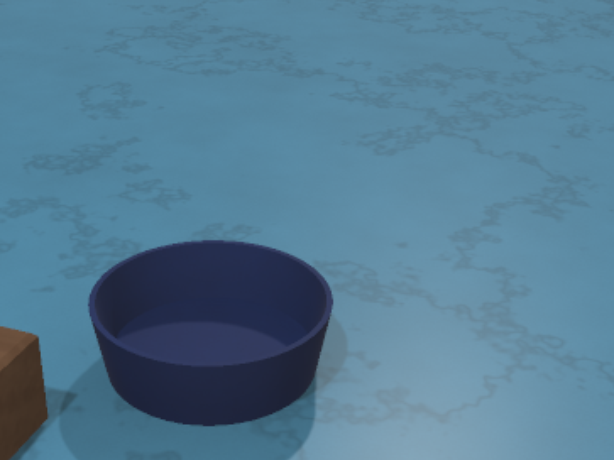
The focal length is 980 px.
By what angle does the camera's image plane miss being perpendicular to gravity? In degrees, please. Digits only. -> 63
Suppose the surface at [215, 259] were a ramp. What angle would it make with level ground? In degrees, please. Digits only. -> 80
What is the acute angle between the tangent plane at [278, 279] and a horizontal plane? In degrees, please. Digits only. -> 80
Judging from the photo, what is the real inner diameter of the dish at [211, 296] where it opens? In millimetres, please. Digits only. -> 62
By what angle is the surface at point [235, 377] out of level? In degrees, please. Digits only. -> 80
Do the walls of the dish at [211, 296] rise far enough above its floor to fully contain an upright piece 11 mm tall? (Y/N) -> Y
